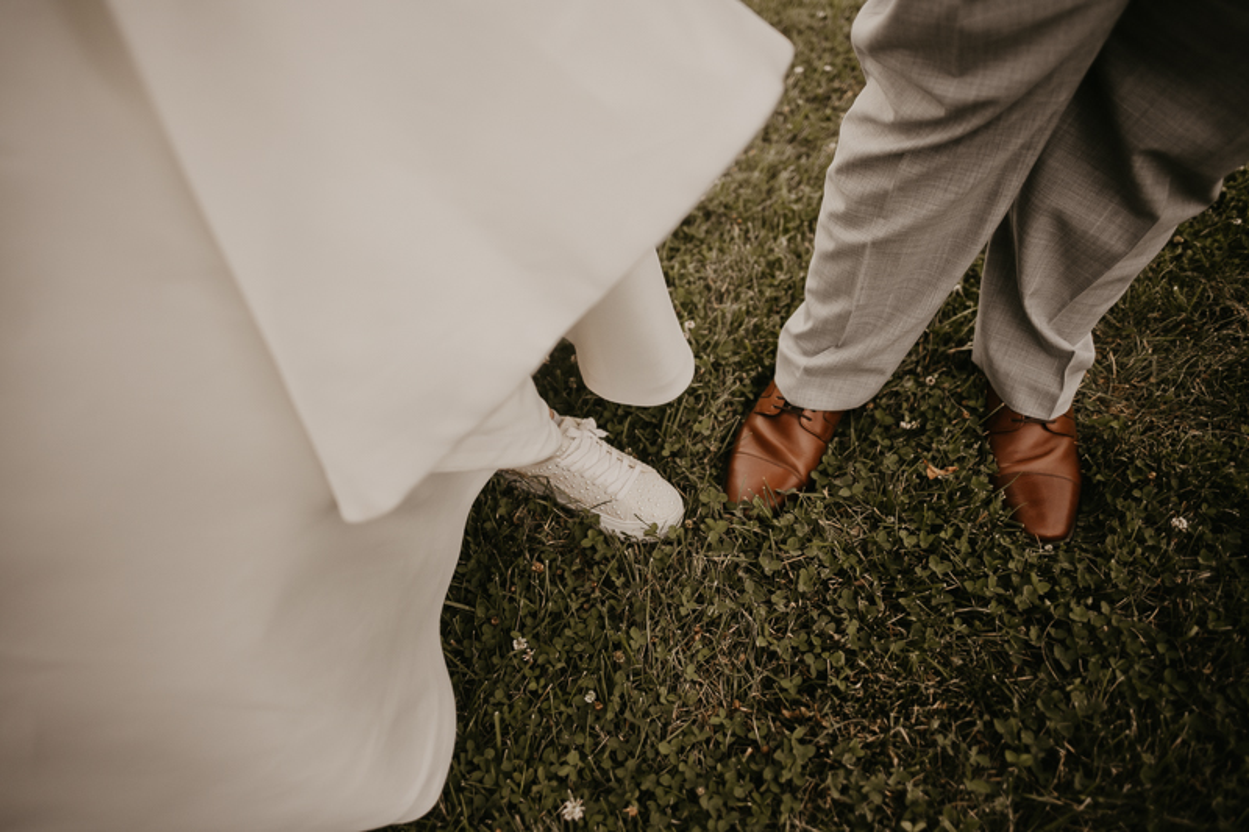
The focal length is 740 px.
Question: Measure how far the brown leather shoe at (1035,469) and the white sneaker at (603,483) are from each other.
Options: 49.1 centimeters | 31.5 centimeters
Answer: 49.1 centimeters

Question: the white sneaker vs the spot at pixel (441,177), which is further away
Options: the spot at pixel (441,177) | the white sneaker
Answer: the white sneaker

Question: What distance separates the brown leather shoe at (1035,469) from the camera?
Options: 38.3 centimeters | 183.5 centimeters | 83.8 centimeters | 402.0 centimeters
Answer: 83.8 centimeters

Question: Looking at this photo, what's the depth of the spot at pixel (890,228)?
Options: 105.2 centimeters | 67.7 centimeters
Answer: 67.7 centimeters

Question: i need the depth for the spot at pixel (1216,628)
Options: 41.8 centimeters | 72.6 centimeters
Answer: 72.6 centimeters

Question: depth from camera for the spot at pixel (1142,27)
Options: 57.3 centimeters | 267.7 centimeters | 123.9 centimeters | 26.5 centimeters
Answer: 57.3 centimeters

